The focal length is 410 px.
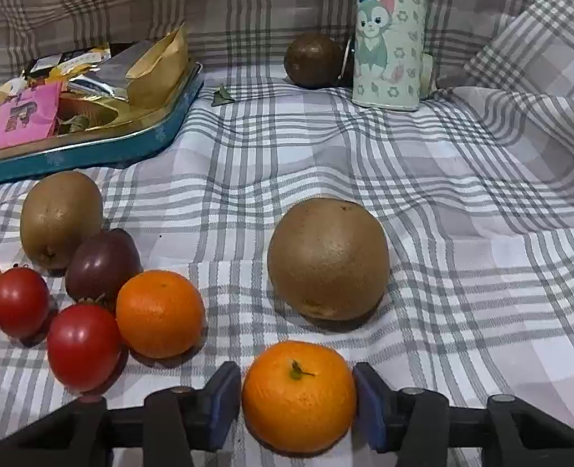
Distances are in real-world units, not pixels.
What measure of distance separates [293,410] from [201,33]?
0.427 meters

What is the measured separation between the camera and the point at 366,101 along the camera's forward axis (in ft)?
1.184

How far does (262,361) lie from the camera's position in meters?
0.128

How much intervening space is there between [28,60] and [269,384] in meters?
0.522

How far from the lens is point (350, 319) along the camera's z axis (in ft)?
0.603

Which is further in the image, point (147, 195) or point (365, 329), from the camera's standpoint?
point (147, 195)

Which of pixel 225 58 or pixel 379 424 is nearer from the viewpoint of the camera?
pixel 379 424

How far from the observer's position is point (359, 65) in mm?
356

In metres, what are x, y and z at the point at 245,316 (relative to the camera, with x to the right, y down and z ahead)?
(-0.019, 0.038, 0.186)

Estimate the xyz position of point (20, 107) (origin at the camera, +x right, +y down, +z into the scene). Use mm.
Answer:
(-234, -117, 299)

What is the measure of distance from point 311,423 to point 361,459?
39 mm

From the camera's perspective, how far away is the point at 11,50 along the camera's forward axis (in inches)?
15.97

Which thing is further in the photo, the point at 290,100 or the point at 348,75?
the point at 348,75

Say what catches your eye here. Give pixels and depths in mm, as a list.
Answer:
- kiwi (328, 258): 167 mm
- patterned bottle (388, 19): 321 mm
- small mandarin (298, 396): 115 mm

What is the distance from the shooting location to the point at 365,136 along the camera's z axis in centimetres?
31.7

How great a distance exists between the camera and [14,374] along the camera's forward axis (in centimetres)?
16.1

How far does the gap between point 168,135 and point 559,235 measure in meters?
0.281

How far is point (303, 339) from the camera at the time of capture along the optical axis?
177 mm
